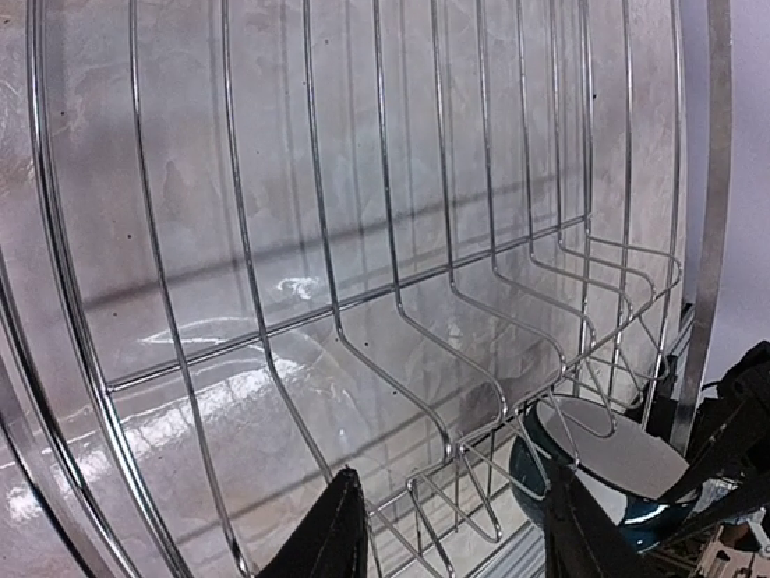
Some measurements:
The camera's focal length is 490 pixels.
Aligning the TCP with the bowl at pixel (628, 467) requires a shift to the right.
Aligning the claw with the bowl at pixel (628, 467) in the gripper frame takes 0.09 m right and 0.10 m down.
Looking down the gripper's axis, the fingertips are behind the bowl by 0.08 m.
